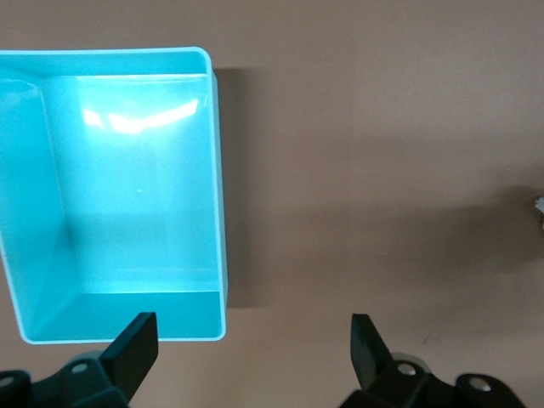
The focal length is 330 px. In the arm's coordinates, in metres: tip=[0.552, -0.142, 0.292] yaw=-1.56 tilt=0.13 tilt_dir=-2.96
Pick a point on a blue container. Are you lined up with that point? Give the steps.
Blue container: pixel (112, 224)
Going straight down, the gripper lands at: (262, 206)
Offset right in the picture ≈ -0.209 m
Offset up in the picture ≈ -0.022 m
Picture right, in the arm's axes = (cos(yaw), sin(yaw)) = (cos(-1.56), sin(-1.56)) = (0.011, -1.000)
Picture up, in the arm's axes = (-sin(yaw), cos(yaw)) = (1.000, 0.011)
Move = offset right * picture right + offset up * picture up = -0.209 * (0.011, -1.000) + (-0.022) * (1.000, 0.011) = (-0.024, 0.209) m
Goal = tip + move = (0.552, -0.142) + (-0.024, 0.209) = (0.528, 0.067) m
Distance to move = sqrt((-0.024)^2 + 0.209^2) = 0.210 m
Lined up (within 0.02 m)? 0.210 >= 0.02, so no
